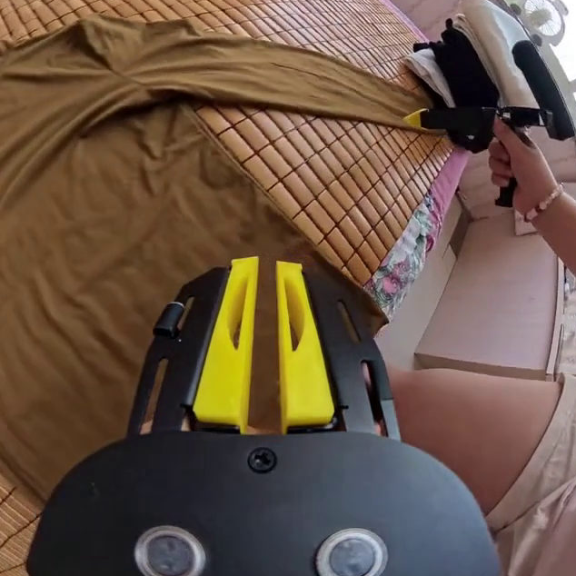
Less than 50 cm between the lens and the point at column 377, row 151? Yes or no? yes
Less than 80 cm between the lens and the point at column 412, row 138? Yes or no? yes
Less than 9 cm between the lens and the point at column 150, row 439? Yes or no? yes
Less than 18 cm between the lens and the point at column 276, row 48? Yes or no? no
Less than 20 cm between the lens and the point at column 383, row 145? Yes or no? no
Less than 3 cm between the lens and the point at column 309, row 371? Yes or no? no
